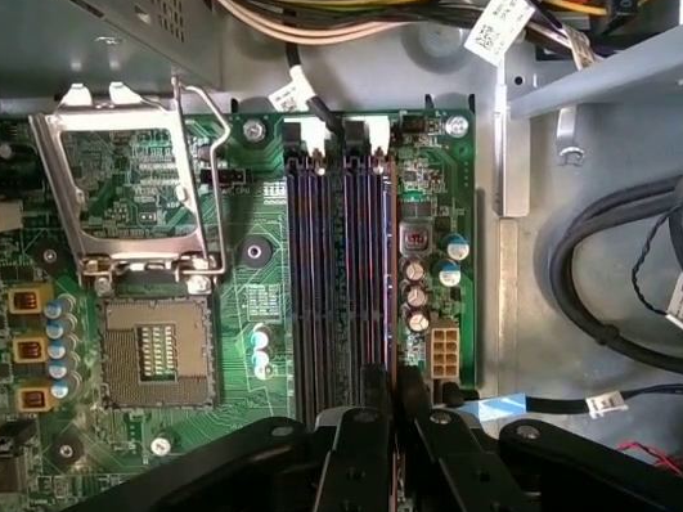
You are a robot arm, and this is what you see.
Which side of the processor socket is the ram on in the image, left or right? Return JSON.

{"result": "right"}

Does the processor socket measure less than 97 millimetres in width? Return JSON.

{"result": true}

